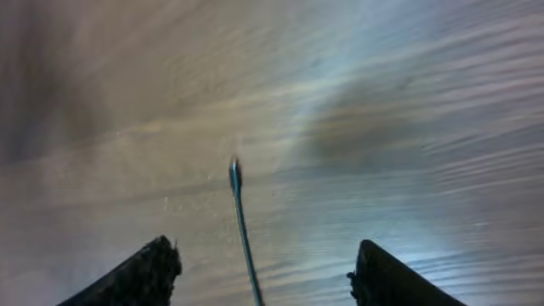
Input: Determine whether point <522, 166> is located at a distance greater than 40 cm from the camera.
Output: No
Input: How much further from the camera does point <72, 174> appear to be than point <265, 64>?
Output: Point <72, 174> is 10.3 cm farther back.
Input: Camera-to-point <322, 273> range?
Output: That's 25.9 cm.
Input: Given point <321, 268> and point <414, 127>, return the one closer to the camera.
Output: Point <414, 127> is nearer.
Input: Calculate the distance from point <265, 64> to point <414, 127>.
Output: It's about 12.8 cm.
Input: Camera distance of point <367, 110>?
Output: I'd estimate 21.5 cm.
